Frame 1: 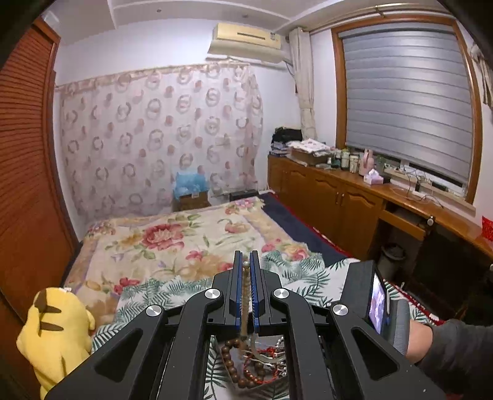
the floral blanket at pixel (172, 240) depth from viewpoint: 104 cm.
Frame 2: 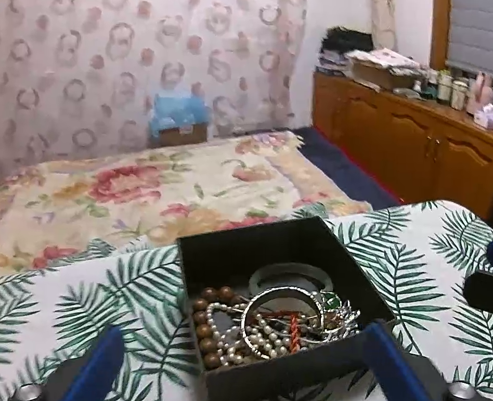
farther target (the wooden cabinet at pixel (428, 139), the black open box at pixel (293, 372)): The wooden cabinet.
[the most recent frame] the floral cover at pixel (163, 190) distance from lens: 105 cm.
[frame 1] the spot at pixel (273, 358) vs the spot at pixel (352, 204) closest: The spot at pixel (273, 358).
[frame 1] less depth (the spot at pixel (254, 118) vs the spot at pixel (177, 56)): The spot at pixel (177, 56).
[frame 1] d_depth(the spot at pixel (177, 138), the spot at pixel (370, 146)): 31 cm.
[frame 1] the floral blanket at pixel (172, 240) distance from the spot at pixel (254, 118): 164 cm.
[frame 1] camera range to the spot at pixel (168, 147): 177 cm.
